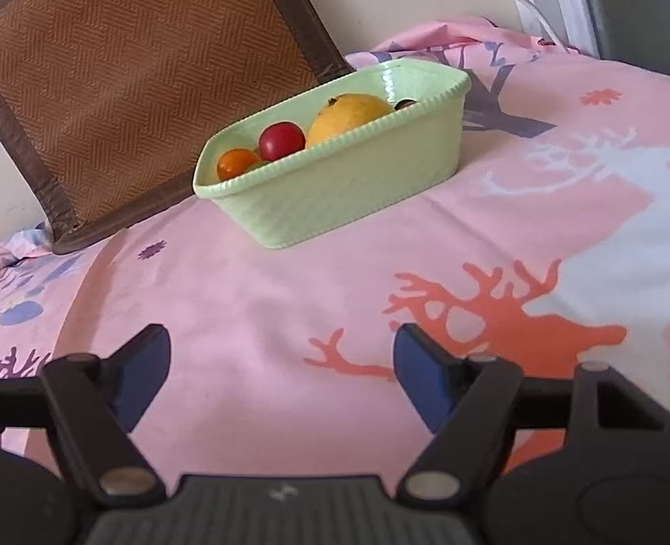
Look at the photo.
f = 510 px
Query: How far away does the surface at (61, 188) sit from the point where this was shot, in centimeters? A rough figure will do. Number only.
Result: 54
Query: Which sits closer to the camera, the surface at (606, 77) or the surface at (229, 66), in this frame?
Result: surface at (606, 77)
Query: Looking from the camera, how much further away is the surface at (116, 102) than the surface at (48, 395), in centimeters? A rough figure will do. Number only.
Result: 42
Query: What distance is the surface at (523, 272) from the camera at, in centimeters? A rough figure will do. Number only.
Result: 20
Query: Estimate how far the surface at (61, 188) lies from the surface at (523, 272) in the physical scene. Answer in centimeters. A rough figure will do. Number only.
Result: 53
Query: distance camera the surface at (341, 436)
Answer in centimeters. A rough figure will do. Number only.
Result: 17
